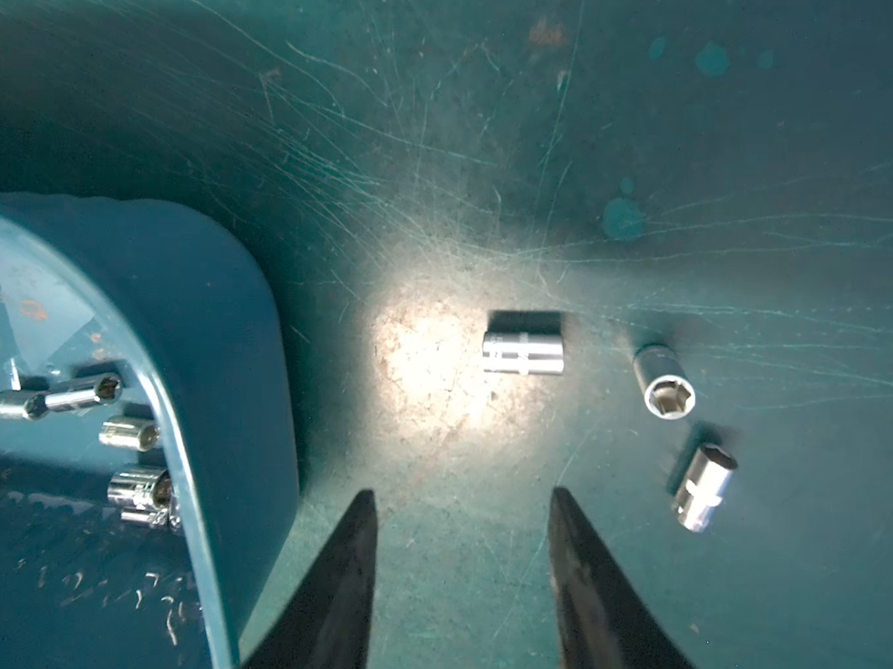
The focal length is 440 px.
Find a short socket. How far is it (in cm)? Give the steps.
Pixel: (712, 467)
Edges: (685, 527), (720, 449)
Size in the image = √((720 − 685)² + (527 − 449)²) = 85 px
Physical size ≈ 2.7 cm
Depth = focal length × physical size / size in the image = 440 × 2.7 / 85 = 14.0 cm
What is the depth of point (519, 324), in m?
0.149
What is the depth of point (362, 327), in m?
0.159
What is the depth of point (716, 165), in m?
0.126
